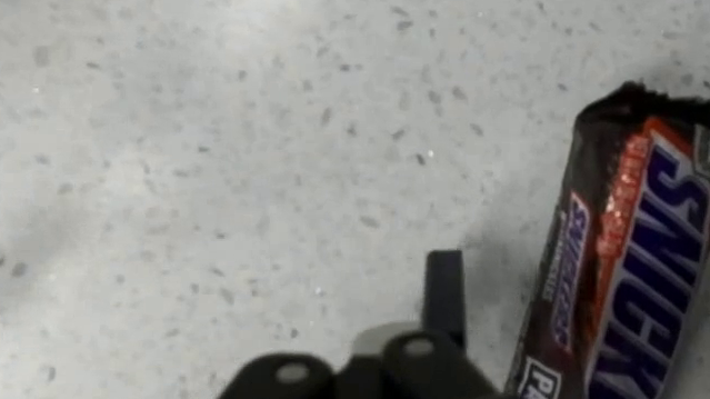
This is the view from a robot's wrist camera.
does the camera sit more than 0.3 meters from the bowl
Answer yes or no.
I can't find the bowl in this picture.
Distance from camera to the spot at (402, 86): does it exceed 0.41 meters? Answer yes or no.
no
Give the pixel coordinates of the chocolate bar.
(641, 258)
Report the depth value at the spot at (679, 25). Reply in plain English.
Close to 0.177 meters.
